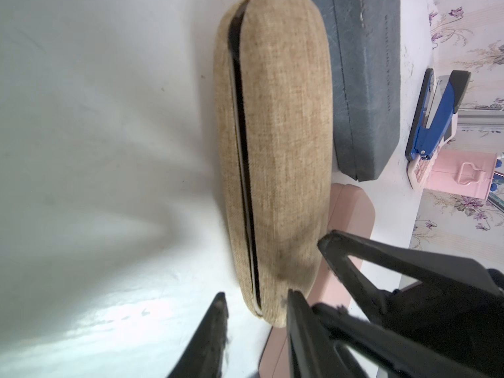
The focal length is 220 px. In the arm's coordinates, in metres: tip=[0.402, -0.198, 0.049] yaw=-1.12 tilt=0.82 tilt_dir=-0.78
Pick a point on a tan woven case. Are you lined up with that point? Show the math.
Tan woven case: at (285, 64)
Spot straight below the gripper: (210, 262)
Error right in the image ≈ 0.007 m
Error up in the image ≈ 0.089 m
Image right, in the arm's axes = (cos(yaw), sin(yaw)) = (cos(-1.12), sin(-1.12)) = (0.436, -0.900)
Image up, in the arm's axes = (-sin(yaw), cos(yaw)) = (0.900, 0.436)
Move = error right × image right + error up × image up = 0.007 × (0.436, -0.900) + 0.089 × (0.900, 0.436) = (0.083, 0.033) m
New position = tip + move = (0.402, -0.198) + (0.083, 0.033) = (0.485, -0.165) m
Length of the move = √(0.083² + 0.033²) = 0.089 m
Lined up (within 0.02 m)? 0.089 ≥ 0.02, so no
